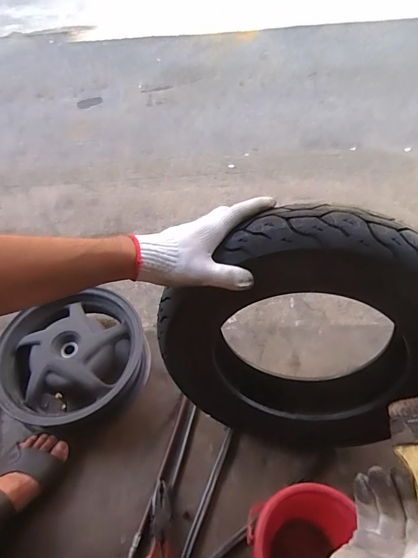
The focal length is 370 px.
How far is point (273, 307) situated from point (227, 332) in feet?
0.431

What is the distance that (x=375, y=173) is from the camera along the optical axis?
149.8 centimetres

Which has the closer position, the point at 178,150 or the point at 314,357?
the point at 314,357

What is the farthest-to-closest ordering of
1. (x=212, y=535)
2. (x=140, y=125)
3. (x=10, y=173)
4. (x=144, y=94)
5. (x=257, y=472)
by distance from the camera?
(x=144, y=94), (x=140, y=125), (x=10, y=173), (x=257, y=472), (x=212, y=535)

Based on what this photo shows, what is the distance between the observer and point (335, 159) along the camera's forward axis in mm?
1558

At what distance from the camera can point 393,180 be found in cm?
144.2

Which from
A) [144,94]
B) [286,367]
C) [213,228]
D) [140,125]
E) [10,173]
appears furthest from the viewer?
[144,94]

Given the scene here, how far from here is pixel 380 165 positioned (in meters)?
1.552

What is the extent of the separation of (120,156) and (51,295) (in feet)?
4.946

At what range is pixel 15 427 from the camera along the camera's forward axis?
70.7 cm

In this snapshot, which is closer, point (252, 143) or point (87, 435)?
point (87, 435)

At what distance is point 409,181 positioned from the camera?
4.680ft

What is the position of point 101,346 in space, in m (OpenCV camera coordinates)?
(-0.206, 0.128, 0.710)

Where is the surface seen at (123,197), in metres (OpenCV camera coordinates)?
(-0.331, -0.315, 1.411)

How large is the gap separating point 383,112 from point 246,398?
79.63 inches

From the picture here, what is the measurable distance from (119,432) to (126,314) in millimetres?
220

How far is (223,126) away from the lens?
188.0 centimetres

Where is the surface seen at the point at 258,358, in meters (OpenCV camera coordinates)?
(0.104, 0.166, 0.797)

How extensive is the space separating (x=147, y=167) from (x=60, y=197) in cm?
37.4

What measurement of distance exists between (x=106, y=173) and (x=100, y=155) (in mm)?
317

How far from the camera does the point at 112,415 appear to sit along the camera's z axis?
719 mm

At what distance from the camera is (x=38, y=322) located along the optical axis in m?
0.769

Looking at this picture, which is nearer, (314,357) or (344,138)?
(314,357)
